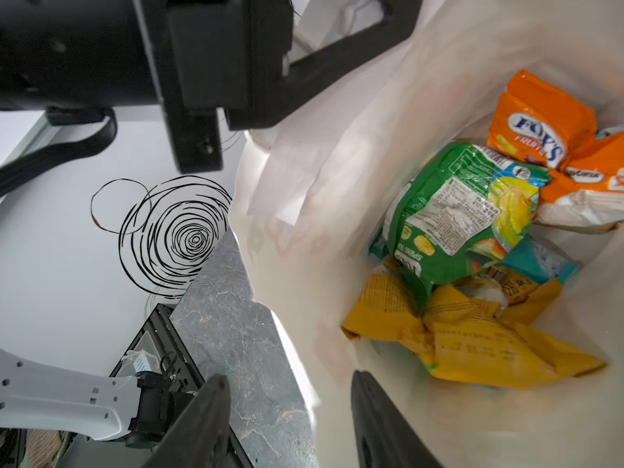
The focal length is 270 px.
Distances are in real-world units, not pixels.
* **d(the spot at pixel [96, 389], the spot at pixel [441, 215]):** 440 millimetres
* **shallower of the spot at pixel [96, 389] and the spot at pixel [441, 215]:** The spot at pixel [441, 215]
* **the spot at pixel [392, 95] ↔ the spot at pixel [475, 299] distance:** 156 millimetres
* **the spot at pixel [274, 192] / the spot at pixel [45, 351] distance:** 740 millimetres
